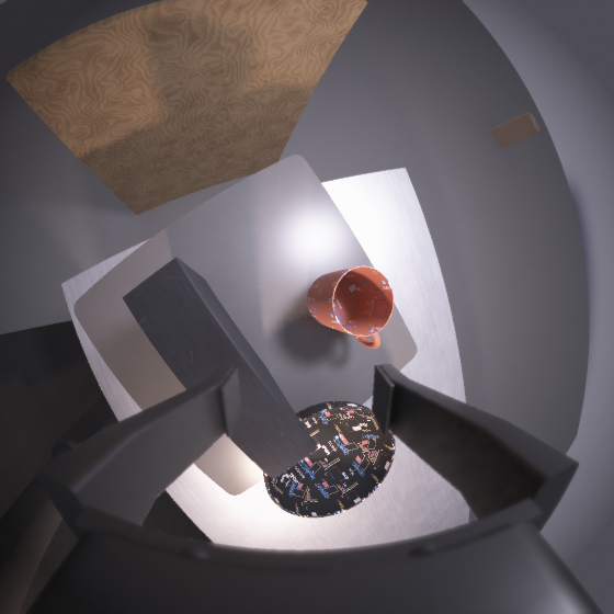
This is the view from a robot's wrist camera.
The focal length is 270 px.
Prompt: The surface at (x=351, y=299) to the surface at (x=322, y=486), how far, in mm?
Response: 317

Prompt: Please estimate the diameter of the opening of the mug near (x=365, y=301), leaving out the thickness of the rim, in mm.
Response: 82

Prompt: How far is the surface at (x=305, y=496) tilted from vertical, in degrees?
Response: 29

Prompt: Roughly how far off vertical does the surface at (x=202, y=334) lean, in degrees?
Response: 90

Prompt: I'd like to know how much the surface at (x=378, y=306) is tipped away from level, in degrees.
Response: 90

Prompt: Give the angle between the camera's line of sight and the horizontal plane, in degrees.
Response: 72

